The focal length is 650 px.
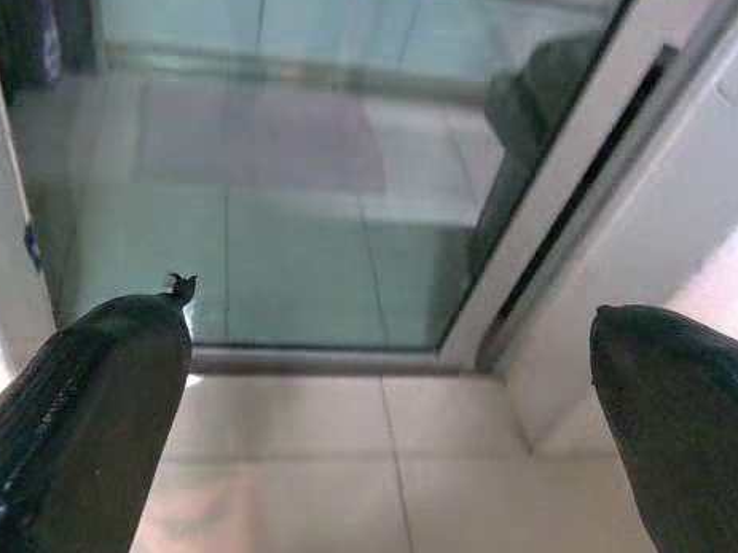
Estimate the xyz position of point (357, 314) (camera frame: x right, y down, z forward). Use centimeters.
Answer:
(-1.8, 5.8, 100.3)

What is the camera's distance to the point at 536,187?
812 mm

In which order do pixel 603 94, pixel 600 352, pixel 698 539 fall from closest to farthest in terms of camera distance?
1. pixel 698 539
2. pixel 600 352
3. pixel 603 94

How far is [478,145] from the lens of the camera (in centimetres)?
80.6

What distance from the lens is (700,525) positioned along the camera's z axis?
76 millimetres

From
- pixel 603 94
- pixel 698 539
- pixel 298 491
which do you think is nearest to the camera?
pixel 698 539

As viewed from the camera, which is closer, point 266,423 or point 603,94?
point 603,94

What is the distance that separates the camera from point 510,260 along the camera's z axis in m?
0.91

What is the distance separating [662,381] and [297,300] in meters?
0.89

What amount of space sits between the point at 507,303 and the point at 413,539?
370 millimetres

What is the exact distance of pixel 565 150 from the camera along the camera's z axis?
766 mm

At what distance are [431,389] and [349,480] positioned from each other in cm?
20.1

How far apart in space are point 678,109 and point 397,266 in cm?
40.9

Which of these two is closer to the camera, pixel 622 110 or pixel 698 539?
pixel 698 539

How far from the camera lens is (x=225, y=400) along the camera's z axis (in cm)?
92.1

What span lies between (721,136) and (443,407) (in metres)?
0.53

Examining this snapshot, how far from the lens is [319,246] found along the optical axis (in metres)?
0.90

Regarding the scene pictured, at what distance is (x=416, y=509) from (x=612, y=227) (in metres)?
0.45

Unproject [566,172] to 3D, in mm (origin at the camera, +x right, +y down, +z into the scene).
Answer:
(237, -125, 792)

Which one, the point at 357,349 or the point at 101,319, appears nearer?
the point at 101,319

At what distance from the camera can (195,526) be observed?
0.82 metres

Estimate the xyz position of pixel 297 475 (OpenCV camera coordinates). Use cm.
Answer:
(-9.8, 27.0, 88.4)

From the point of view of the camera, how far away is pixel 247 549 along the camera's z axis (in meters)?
0.82
